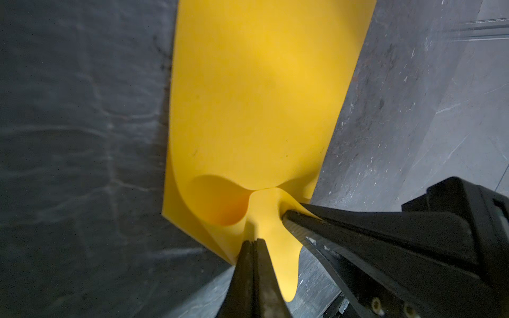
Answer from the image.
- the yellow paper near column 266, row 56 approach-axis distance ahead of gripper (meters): 0.010
